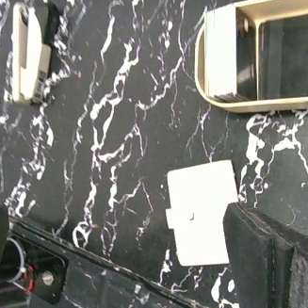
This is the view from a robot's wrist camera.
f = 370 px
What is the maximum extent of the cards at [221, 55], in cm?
close to 9 centimeters
